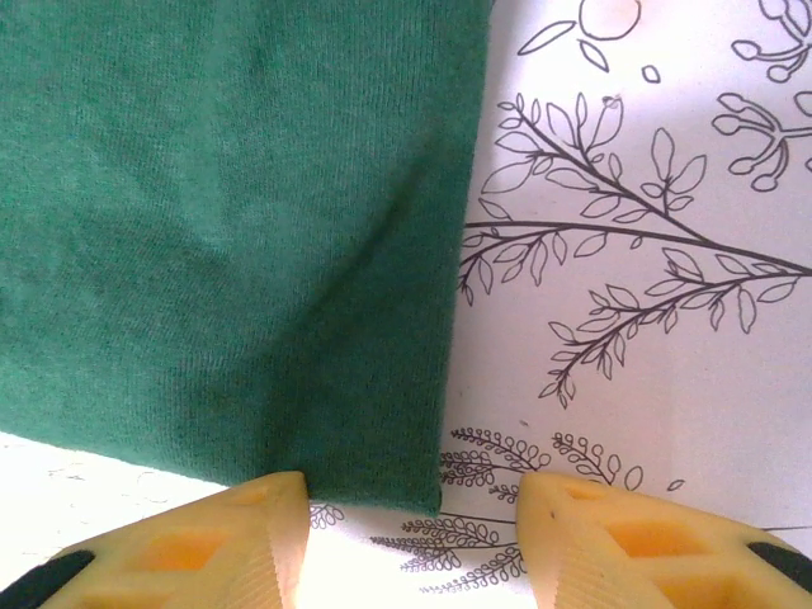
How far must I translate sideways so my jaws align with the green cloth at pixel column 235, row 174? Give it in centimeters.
3.3 cm to the left.

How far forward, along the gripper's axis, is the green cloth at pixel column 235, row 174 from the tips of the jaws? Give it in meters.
I'd say 0.024 m.

